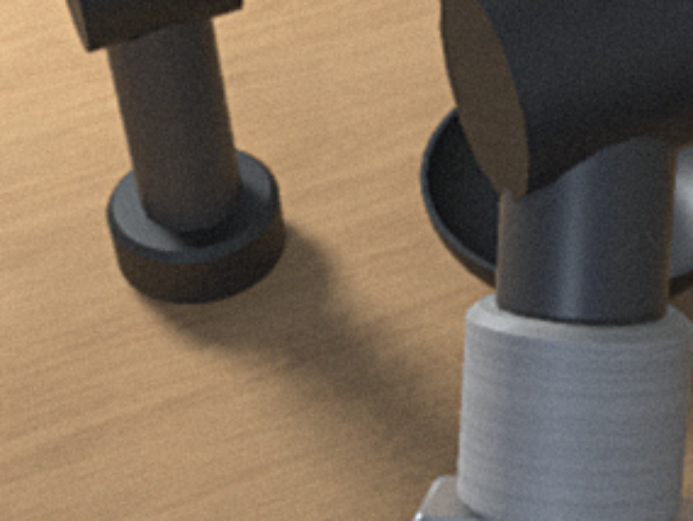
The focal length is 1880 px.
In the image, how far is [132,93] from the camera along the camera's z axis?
81.3cm

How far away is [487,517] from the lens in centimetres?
51.6

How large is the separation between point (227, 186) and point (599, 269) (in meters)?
0.384

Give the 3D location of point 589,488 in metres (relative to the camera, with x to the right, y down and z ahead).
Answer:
(0.065, 0.061, 0.500)

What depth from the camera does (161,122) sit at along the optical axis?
2.691ft

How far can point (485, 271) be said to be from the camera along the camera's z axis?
819 mm

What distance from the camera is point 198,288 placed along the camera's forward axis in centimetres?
86.8

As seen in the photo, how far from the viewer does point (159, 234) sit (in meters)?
0.866

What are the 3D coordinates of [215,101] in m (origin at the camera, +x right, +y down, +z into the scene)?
(-0.058, -0.070, 0.828)

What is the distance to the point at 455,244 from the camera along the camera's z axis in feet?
2.717

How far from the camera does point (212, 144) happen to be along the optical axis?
2.750ft

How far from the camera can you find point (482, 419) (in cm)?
51.2

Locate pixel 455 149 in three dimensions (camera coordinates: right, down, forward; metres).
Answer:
(0.052, -0.053, 0.896)
